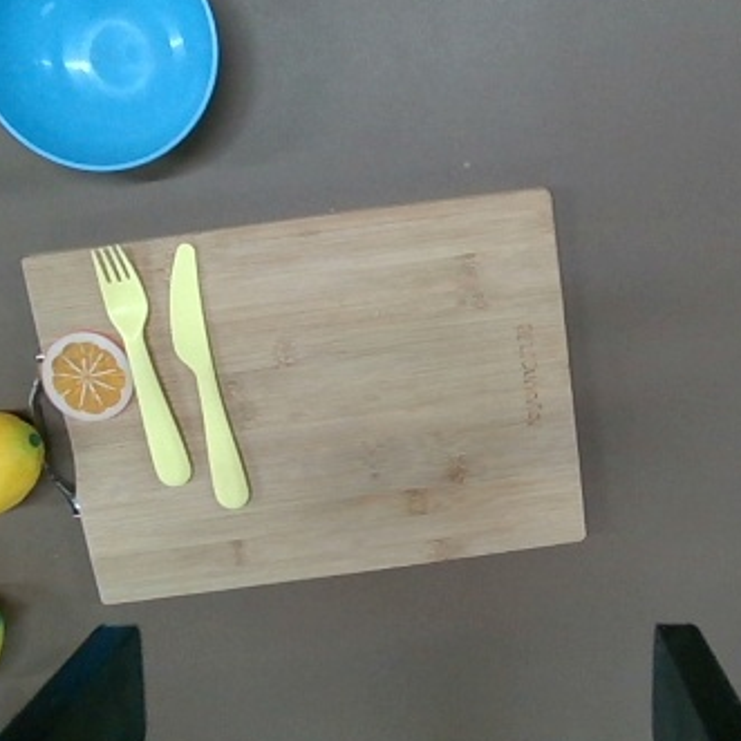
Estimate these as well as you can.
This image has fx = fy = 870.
Where's the cutting board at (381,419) relative to the claw, left or right?
left

Give the depth of the cutting board relative to the camera. I need it in centimetres. Digits only.
56

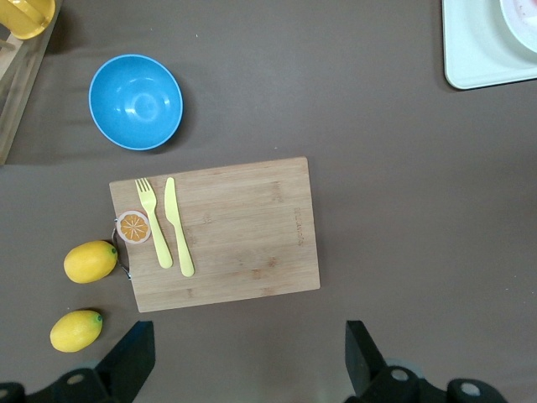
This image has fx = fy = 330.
Where's the cutting board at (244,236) relative to the claw, left or right?
left

Give the depth of the cutting board relative to the camera. I need it in centimetres. Digits only.
56

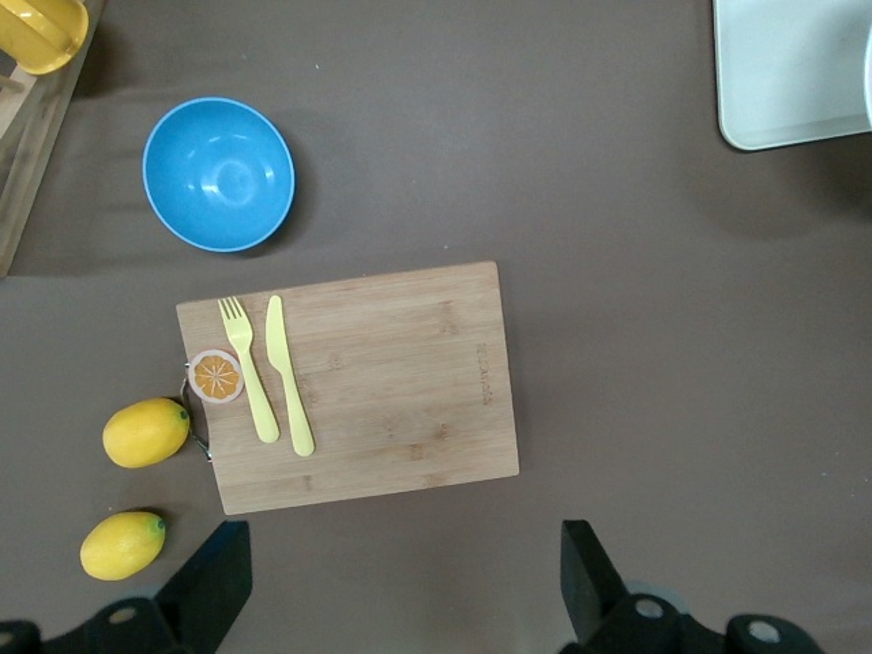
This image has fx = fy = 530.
Where's the cutting board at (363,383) relative to the claw, left or right?
left

Give the depth of the cutting board relative to the camera. I need it in centimetres. Digits only.
56

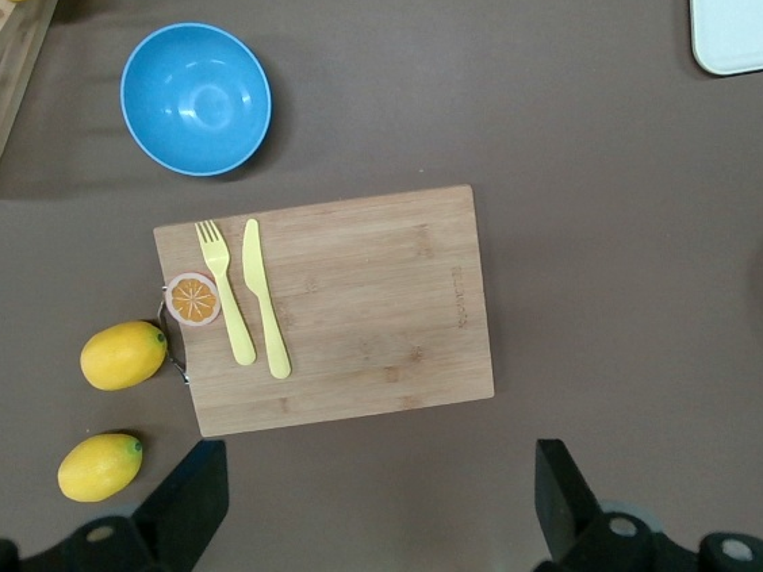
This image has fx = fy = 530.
Where's the cutting board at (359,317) relative to the claw, left or right?
left

Give the depth of the cutting board relative to the camera. I need it in centimetres. Digits only.
56

